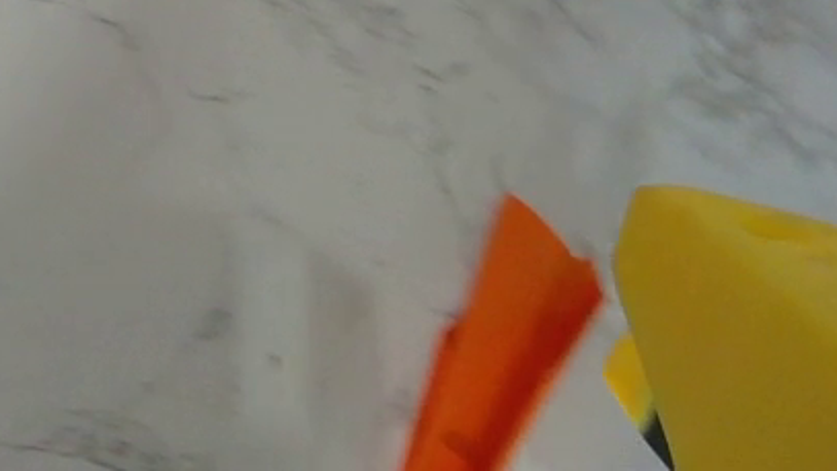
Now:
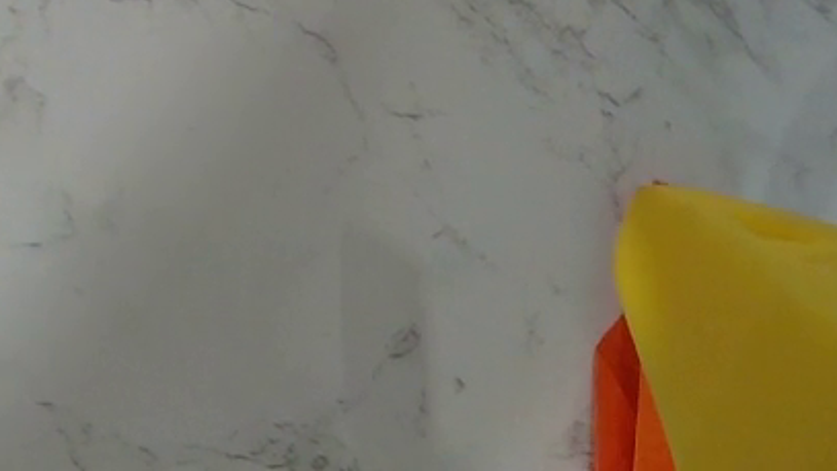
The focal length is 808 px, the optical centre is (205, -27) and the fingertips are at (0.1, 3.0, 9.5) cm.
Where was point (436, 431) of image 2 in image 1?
[249, 408]
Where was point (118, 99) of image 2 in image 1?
out of view
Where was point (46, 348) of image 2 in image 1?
out of view
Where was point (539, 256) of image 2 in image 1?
[359, 230]
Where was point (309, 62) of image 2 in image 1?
[106, 50]
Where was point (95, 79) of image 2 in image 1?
out of view
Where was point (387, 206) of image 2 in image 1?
[192, 188]
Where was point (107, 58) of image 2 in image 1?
out of view
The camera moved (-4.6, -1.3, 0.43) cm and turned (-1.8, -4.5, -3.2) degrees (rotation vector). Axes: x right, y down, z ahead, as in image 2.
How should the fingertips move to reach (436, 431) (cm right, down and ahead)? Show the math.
Same point in image 1: (249, 408)
Lens distortion: small
Corrected for the turn = (249, 408) rotated by (1.8, 4.5, 3.2) degrees = (288, 382)
Parallax in x = 288 - 436 = -148 px
Pixels from centre = 288 - 205 = 83 px
Depth = (focal length * move right - pixels from centre * move ahead) / parallax = (808 * (-4.6) - 83 * 0.43) / (-148) = (-3716.8 - 35.69) / (-148) = -3752.49 / (-148) = 25.4 cm
Right of the camera ≈ 7.4 cm
Down from the camera ≈ 14.6 cm
From the fingertips = (right, down, depth) - fingertips = (7.4, 14.6, 25.4) - (0.1, 3.0, 9.5) = (7.3, 11.6, 15.9) cm
Would the fingertips close on that exact spot? no
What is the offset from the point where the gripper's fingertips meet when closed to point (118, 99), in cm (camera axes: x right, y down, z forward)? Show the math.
Same point in image 1: out of view, so can't triangulate
Depth ≈ 22.2 cm
Right of the camera = (x - centre x) * depth / focal length = (118 - 205) * 22.2 / 808 = -2.4 cm
Down from the camera = (y - centre y) * depth / focal length = (99 - (-27)) * 22.2 / 808 = 3.5 cm
From the fingertips = (right, down, depth) - fingertips = (-2.4, 3.5, 22.2) - (0.1, 3.0, 9.5) = (-2.5, 0.5, 12.7) cm
Would the fingertips close on that exact spot? no
